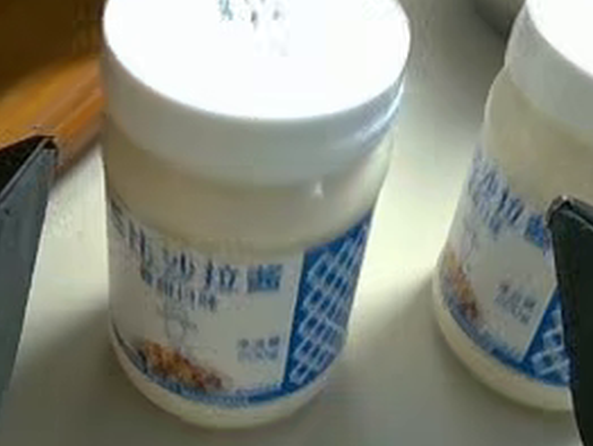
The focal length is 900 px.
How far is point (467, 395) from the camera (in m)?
0.21
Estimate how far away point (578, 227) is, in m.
0.11
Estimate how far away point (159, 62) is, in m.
0.15
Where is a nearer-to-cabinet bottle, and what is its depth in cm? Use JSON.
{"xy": [250, 179], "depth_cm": 15.3}
